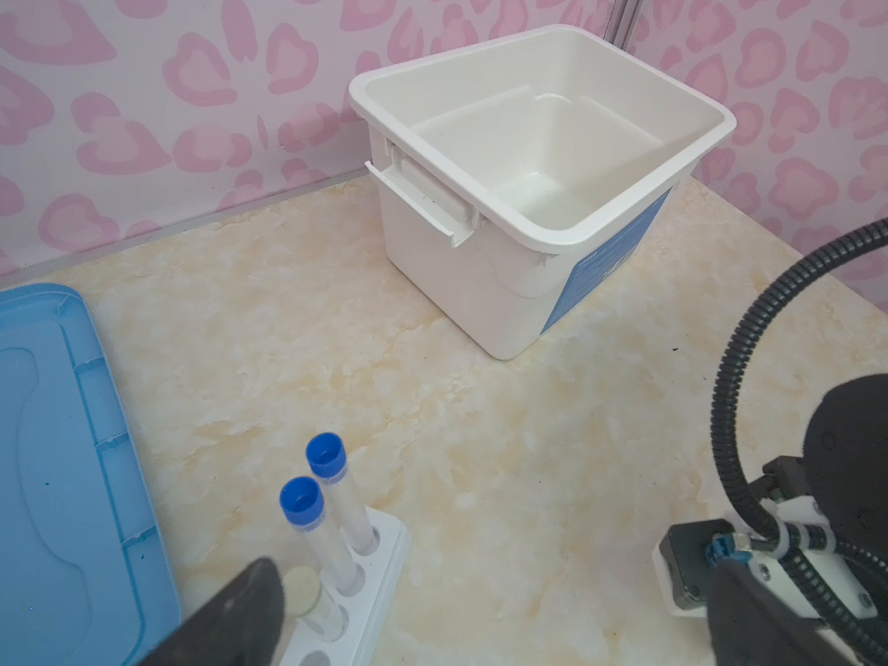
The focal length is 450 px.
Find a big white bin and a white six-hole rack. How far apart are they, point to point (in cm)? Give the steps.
Big white bin: at (545, 37), depth ≈ 50.4 cm
White six-hole rack: at (353, 608), depth ≈ 25.9 cm
Offset across the image ≈ 48.3 cm
Depth offset = 50.4 - 25.9 = 24.5 cm
Total distance = √(offset across the image² + depth offset²) = √(48.3² + 24.5²) = 54.2 cm
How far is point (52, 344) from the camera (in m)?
0.364
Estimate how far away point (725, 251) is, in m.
0.615
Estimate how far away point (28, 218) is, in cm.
40.7
